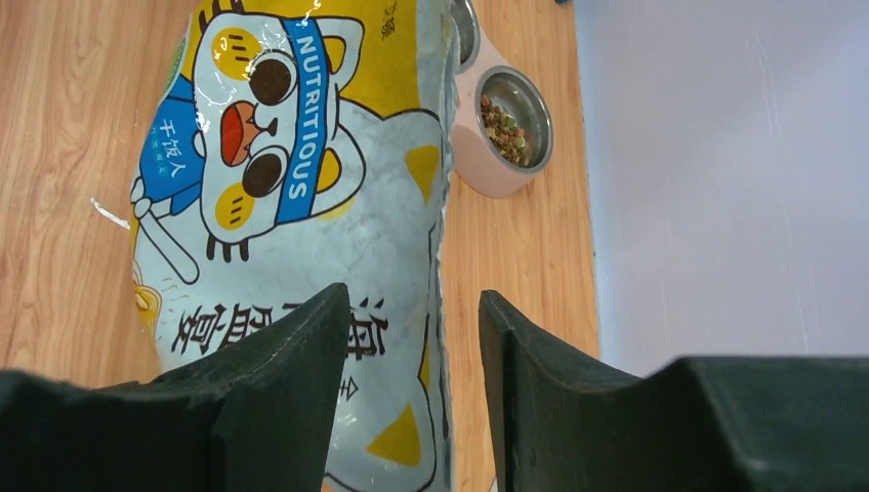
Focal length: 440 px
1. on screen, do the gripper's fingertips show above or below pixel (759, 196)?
below
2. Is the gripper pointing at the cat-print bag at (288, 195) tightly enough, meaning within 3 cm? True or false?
false
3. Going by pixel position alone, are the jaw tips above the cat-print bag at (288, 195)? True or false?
false
